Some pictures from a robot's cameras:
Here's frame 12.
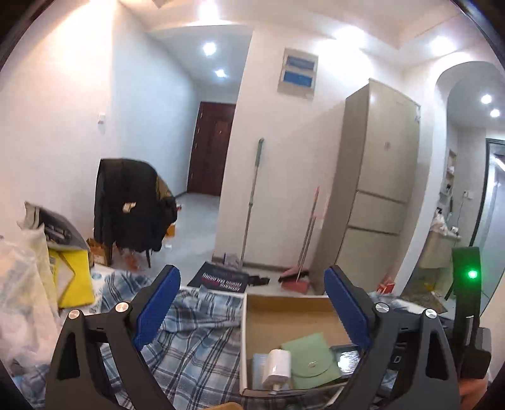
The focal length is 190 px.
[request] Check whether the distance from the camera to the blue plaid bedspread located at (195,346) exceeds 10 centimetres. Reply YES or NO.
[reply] YES
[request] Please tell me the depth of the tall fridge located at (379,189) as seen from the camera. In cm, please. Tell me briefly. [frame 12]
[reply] About 111.9 centimetres from the camera.
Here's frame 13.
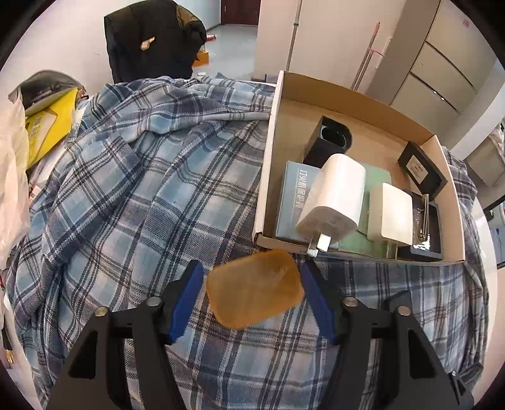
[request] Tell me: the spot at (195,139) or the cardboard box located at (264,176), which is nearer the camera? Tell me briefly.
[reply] The cardboard box located at (264,176).
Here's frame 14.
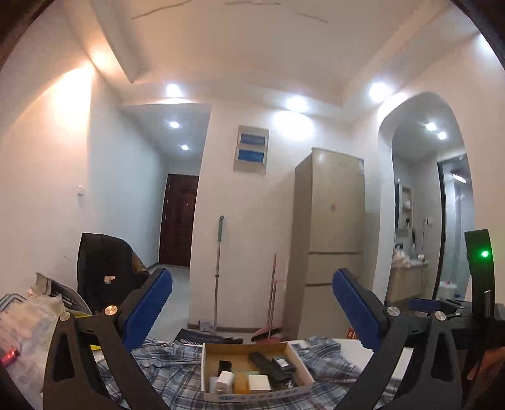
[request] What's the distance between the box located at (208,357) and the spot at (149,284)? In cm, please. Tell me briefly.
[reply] Roughly 47.2 centimetres.
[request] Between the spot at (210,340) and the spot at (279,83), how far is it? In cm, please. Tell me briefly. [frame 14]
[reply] 258.5 centimetres
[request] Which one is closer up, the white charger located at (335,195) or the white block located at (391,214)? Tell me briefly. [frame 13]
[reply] The white charger is the nearer one.
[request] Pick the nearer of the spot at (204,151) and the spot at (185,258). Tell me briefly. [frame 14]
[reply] The spot at (204,151) is closer to the camera.
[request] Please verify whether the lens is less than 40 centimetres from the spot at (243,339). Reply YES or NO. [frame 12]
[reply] YES
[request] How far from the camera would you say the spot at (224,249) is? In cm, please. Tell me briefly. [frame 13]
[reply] 14.4 centimetres, roughly.
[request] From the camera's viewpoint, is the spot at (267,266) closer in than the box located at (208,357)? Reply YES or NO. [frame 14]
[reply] NO
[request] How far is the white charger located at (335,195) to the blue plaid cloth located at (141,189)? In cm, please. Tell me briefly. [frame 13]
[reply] It's about 15.8 centimetres.
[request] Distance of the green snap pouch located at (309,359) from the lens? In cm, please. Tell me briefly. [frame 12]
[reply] Looks like 23.2 centimetres.
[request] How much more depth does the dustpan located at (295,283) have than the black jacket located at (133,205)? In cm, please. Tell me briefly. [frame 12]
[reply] It's 41.9 centimetres farther away.
